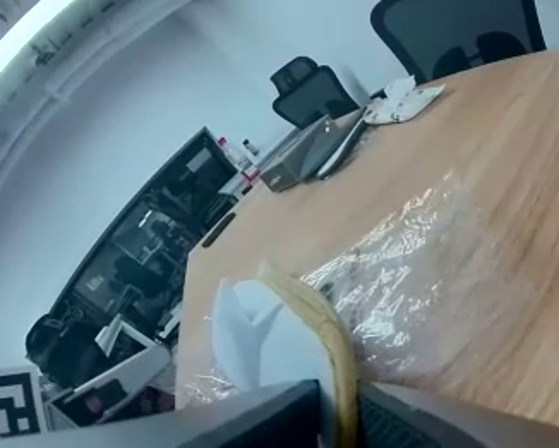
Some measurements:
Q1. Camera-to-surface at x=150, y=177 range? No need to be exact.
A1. Looks like 2.8 m.

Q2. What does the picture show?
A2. A gripper holds a white item with a yellowish edge over a wooden table with clear plastic on it, with office chairs and a large dark screen in the background.

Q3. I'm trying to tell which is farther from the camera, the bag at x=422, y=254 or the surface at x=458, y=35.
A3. Farther: the surface at x=458, y=35

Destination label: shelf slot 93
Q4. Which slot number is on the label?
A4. The label gives slot 93.

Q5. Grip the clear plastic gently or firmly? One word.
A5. Gently

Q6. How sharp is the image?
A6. It is rather soft and slightly blurry.

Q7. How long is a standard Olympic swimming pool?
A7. 50 metres

